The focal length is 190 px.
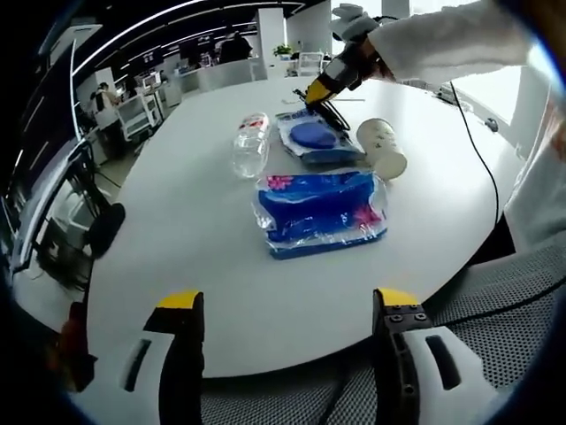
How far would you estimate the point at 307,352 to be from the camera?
117 mm

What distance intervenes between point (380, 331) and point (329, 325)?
0.075 metres

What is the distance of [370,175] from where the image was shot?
18.9 cm

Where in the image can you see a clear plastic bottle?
[251, 142]

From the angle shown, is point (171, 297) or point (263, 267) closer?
point (171, 297)

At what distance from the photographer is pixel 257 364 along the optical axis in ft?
0.364

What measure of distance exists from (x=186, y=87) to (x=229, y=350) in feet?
8.643

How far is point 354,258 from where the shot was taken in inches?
6.80

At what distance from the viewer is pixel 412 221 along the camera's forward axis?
0.645 feet

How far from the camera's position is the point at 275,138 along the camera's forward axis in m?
0.340

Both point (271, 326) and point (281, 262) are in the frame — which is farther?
point (281, 262)

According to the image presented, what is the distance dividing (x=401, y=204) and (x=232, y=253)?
0.715ft

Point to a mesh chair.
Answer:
[495, 302]

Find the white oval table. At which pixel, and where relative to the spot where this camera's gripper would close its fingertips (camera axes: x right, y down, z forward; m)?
(194, 230), offset (-0.113, -0.026, 0.080)

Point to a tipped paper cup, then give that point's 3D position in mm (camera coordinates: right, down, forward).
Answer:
(383, 149), at (125, -81, 216)

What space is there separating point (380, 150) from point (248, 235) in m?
0.200

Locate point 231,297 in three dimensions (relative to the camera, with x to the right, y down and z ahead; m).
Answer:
(-0.053, 0.080, 0.153)

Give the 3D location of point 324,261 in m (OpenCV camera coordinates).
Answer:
(0.034, 0.050, 0.173)

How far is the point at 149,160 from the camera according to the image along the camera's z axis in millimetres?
341

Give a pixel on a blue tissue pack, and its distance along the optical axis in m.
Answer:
[323,210], 0.192 m

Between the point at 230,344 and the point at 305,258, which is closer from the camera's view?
the point at 230,344

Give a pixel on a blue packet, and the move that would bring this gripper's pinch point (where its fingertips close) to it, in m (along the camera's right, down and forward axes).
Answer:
(317,137), offset (0.052, -0.179, 0.188)

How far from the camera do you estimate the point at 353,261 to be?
17.1 centimetres
